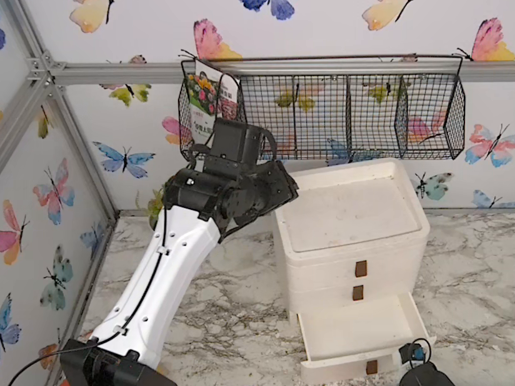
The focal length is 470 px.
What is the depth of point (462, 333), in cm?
100.5
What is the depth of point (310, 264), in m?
0.82
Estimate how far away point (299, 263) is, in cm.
82.0
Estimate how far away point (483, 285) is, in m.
1.09
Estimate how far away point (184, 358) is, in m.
0.97
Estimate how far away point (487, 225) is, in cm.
120.7
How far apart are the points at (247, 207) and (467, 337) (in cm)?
59.1
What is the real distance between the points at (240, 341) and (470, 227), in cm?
64.6
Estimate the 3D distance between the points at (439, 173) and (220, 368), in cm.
71.1
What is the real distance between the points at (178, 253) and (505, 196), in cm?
98.5
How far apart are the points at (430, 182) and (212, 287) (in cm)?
60.6
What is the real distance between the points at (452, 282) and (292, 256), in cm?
45.2
